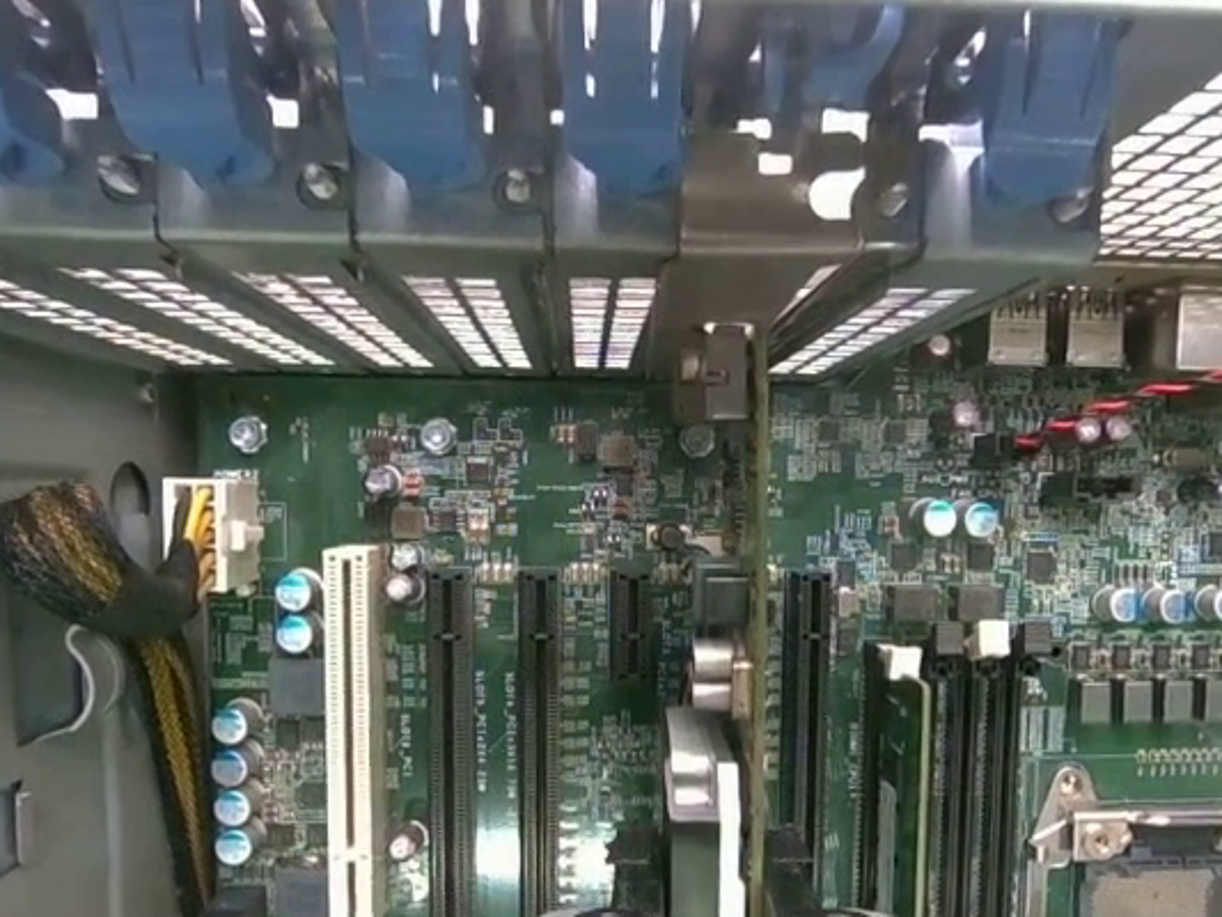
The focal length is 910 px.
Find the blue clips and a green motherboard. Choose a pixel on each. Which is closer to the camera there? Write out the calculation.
Blue clips: pixel (613, 90), depth ≈ 8.3 cm
Green motherboard: pixel (546, 487), depth ≈ 20.7 cm
Compare the depths: 8.3 < 20.7
Closer to the camera: blue clips
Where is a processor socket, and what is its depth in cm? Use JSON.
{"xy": [1177, 879], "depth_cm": 22.1}
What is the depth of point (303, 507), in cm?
20.3
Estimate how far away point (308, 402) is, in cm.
20.2
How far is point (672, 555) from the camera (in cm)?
21.0
